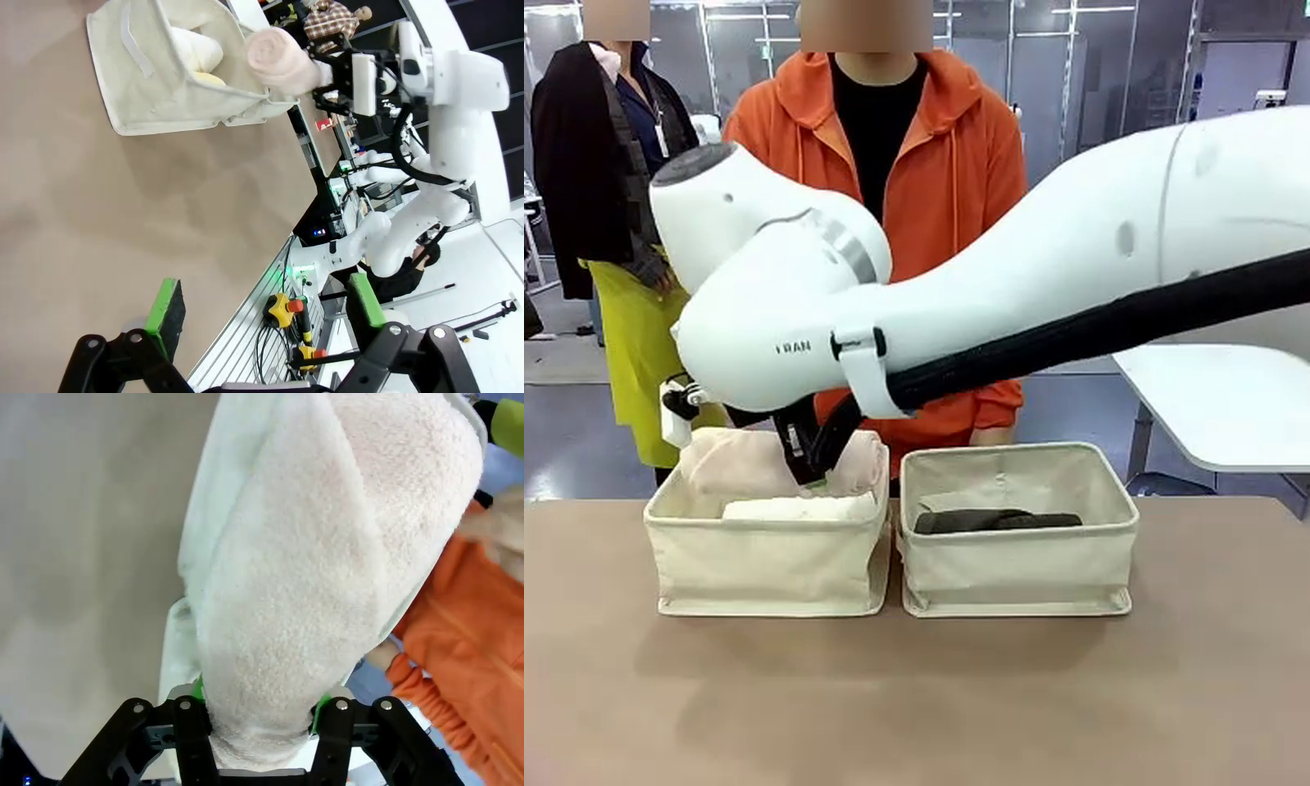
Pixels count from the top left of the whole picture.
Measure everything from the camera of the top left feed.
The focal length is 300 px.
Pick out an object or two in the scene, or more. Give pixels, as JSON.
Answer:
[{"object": "pale yellow towel", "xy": [206, 79]}]

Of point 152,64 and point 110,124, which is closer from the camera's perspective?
point 152,64

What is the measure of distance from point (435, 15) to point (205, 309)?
4.808 metres

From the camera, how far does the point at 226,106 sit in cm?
47.4

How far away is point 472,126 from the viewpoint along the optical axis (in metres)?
0.374

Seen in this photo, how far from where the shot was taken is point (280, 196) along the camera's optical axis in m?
0.812

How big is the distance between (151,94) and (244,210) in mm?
330

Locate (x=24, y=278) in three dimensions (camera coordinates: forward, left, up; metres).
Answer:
(0.203, 0.218, -0.071)

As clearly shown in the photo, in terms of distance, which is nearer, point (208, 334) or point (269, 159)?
point (208, 334)

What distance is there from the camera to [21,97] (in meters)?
0.236

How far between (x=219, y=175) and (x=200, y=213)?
0.113 meters

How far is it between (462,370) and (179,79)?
35.2cm

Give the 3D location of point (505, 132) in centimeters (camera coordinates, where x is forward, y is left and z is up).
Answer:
(322.1, -361.2, 102.1)

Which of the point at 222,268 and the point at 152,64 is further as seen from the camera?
the point at 222,268

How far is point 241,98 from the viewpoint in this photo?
1.503ft

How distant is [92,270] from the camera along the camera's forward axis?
0.907 ft

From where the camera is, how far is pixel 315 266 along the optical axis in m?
1.043

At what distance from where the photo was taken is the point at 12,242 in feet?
0.665
